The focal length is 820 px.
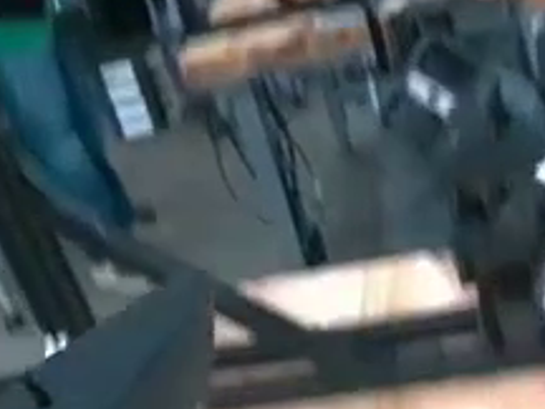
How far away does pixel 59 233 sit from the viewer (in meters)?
0.639

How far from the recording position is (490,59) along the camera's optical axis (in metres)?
0.391

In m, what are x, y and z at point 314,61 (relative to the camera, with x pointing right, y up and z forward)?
(0.081, 0.271, 1.553)

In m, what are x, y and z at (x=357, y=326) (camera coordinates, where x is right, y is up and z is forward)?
(0.074, -0.105, 0.710)

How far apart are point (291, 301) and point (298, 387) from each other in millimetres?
133

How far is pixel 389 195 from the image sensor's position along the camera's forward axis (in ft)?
7.793

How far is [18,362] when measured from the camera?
7.440 feet

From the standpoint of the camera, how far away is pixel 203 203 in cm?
259.6

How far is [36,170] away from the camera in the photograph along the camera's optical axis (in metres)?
0.624

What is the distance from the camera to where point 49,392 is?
75mm

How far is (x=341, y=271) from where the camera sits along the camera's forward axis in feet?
2.660

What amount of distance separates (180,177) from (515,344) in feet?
7.224

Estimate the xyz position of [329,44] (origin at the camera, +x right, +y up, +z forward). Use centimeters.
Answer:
(10.9, 30.2, 153.7)

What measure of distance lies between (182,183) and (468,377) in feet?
7.077

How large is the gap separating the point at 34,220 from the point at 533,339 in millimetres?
391

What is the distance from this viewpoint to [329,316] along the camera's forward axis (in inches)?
30.04
